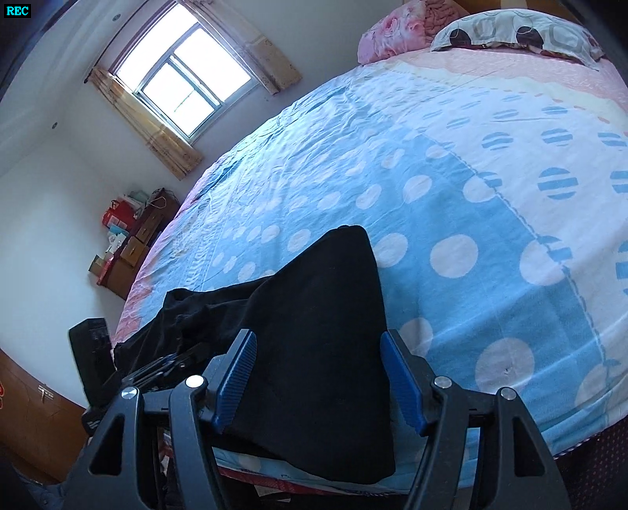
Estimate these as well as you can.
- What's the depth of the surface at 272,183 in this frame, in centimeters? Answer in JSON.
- {"value_cm": 42.8}
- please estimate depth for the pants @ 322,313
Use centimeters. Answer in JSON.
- {"value_cm": 14.7}
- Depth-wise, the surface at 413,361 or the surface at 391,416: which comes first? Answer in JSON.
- {"value": "surface at 413,361"}
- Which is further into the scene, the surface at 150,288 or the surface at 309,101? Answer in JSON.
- {"value": "surface at 309,101"}
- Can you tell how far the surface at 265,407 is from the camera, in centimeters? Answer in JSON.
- {"value_cm": 13.7}
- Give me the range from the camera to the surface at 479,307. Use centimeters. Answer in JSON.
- {"value_cm": 10.0}
